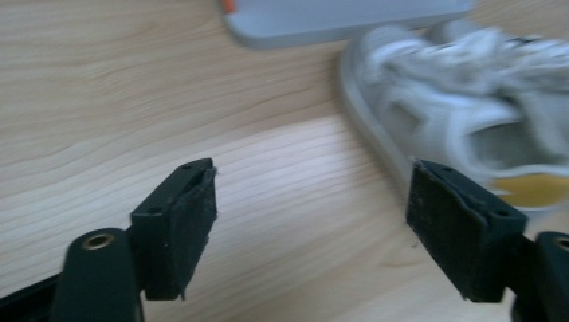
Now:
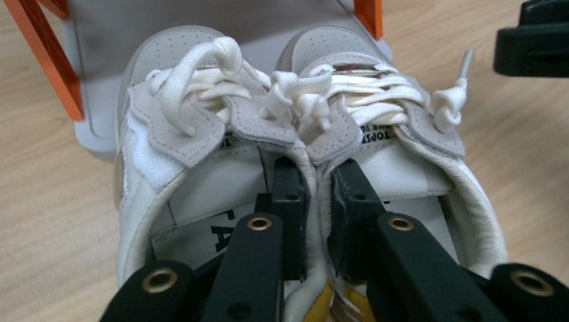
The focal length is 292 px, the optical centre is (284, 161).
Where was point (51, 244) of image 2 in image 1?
[217, 101]
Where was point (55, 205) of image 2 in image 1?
[214, 75]
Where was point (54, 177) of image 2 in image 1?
[208, 55]
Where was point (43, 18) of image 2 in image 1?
out of view
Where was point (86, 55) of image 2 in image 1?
out of view
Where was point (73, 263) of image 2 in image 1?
[238, 116]
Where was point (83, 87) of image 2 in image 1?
out of view
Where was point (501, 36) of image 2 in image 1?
moved
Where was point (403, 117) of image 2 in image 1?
out of view
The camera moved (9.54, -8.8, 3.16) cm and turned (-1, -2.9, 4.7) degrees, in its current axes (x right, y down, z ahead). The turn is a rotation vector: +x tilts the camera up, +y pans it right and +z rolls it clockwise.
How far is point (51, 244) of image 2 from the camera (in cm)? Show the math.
In image 1: (217, 101)
Lens distortion: small
With the camera's turn undone = (217, 101) rotated by (1, 2.9, -4.7) degrees = (227, 101)
Disparity in x = 227 - 51 = 176 px
Pixels from centre = 227 - 284 = -57 px
Depth = (focal length · move right - pixels from centre · move ahead) / disparity = (292 · 9.54 - (-57) · 3.16) / 176 = (2785.68 - (-180.12)) / 176 = 2965.8 / 176 = 16.9 cm
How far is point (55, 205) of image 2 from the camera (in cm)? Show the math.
In image 1: (214, 75)
Lens distortion: small
With the camera's turn undone = (214, 75) rotated by (1, 2.9, -4.7) degrees = (222, 76)
Disparity in x = 222 - 55 = 167 px
Pixels from centre = 222 - 284 = -62 px
Depth = (focal length · move right - pixels from centre · move ahead) / disparity = (292 · 9.54 - (-62) · 3.16) / 167 = (2785.68 - (-195.92)) / 167 = 2981.6 / 167 = 17.9 cm
